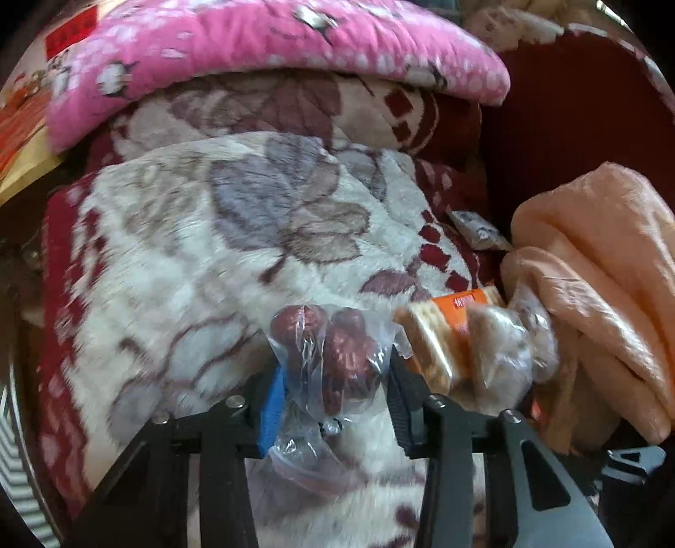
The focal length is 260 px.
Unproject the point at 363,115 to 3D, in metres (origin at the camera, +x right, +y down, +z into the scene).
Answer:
(0.028, -0.173, 0.225)

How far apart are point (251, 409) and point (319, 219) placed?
147 mm

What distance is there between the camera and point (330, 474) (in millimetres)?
96

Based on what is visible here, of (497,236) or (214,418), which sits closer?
(214,418)

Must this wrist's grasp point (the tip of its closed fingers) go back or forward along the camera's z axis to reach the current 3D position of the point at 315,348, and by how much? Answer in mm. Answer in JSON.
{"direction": "back", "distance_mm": 28}

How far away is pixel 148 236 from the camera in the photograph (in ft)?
0.441

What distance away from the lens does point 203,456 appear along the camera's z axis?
50mm

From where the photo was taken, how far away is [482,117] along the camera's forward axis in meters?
0.272

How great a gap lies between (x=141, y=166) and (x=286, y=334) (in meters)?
0.181

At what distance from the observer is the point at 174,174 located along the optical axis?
0.501ft

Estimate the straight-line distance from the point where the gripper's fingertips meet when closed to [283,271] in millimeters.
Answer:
60

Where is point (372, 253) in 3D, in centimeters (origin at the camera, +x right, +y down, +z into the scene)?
(2.7, -2.3, 19.2)

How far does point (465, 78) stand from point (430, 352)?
266 millimetres

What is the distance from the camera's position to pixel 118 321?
0.367 ft

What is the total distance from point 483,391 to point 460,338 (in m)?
0.037

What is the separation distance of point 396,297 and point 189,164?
183mm

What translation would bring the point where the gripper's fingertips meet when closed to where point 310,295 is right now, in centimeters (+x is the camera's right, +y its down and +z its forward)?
(-1.5, -2.7, 2.6)

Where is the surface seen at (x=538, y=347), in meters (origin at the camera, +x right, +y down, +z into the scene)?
(0.133, 0.042, 0.127)

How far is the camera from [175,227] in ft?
0.467

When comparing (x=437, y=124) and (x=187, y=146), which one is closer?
(x=187, y=146)

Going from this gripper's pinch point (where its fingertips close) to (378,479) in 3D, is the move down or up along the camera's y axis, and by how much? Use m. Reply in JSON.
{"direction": "down", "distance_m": 0.071}

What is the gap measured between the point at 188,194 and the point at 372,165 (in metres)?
0.158

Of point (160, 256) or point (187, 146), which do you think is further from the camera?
point (187, 146)

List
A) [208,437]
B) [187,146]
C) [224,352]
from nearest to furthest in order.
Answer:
[208,437] < [224,352] < [187,146]

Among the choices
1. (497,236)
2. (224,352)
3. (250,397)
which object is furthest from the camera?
(497,236)

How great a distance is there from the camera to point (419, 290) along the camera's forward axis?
186 millimetres

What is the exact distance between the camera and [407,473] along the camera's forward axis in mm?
115
